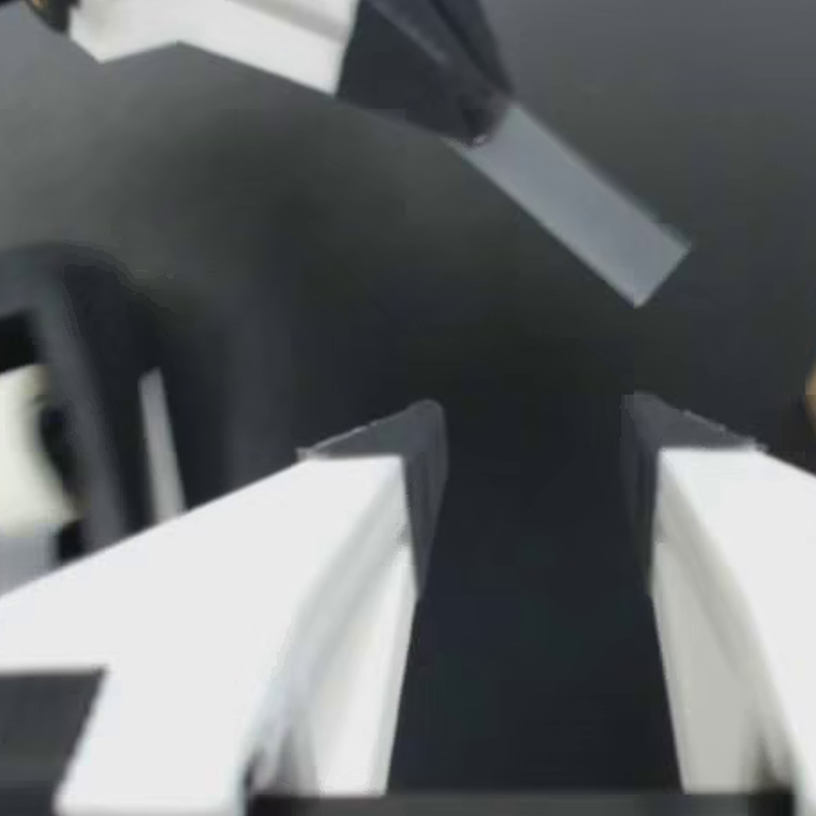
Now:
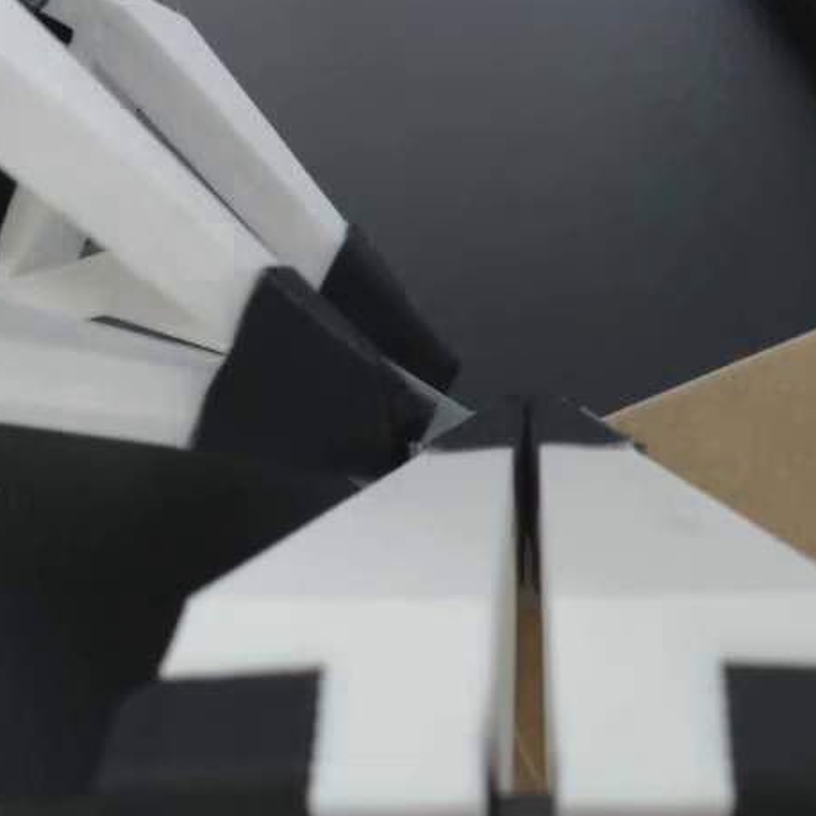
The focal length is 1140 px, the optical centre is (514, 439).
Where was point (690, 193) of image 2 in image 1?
out of view
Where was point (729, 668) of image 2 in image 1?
on the gripper
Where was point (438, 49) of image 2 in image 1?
out of view
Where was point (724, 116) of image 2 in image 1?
out of view
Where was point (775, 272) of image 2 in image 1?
out of view
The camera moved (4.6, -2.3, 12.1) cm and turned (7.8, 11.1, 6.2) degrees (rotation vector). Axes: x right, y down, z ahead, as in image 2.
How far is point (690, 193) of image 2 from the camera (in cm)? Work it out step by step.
Match in image 1: out of view, so can't triangulate
Depth by eye ≈ 33.1 cm
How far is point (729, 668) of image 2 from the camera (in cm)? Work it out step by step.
Match in image 1: it moves with the camera, so can't triangulate
Depth by eye ≈ 6.2 cm
